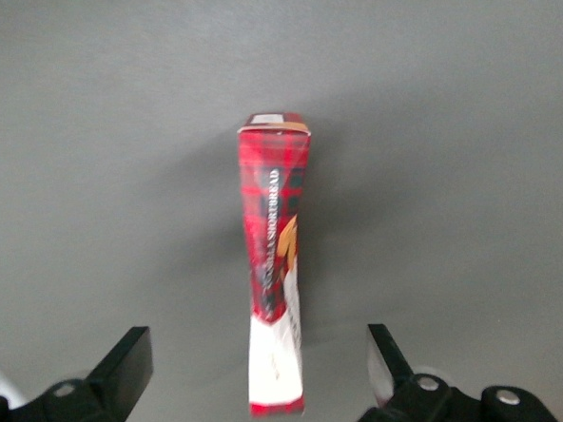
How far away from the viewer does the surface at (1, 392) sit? 37 centimeters
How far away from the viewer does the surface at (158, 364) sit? 37 centimeters
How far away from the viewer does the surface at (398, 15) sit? 28 centimeters
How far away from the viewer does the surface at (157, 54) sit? 28 centimeters
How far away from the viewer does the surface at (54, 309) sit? 34 centimeters
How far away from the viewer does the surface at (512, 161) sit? 33 centimeters
